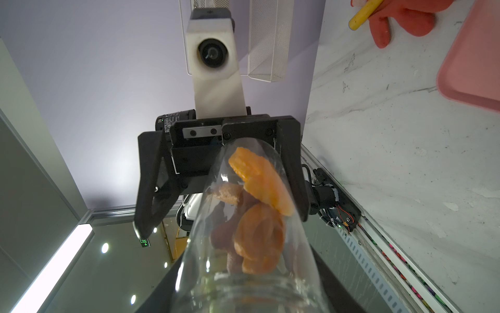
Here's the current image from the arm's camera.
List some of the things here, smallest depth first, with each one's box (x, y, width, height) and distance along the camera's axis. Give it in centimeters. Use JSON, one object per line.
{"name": "red plush toy", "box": [369, 0, 84, 49], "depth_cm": 28.3}
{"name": "yellow stick", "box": [349, 0, 35, 31], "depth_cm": 37.0}

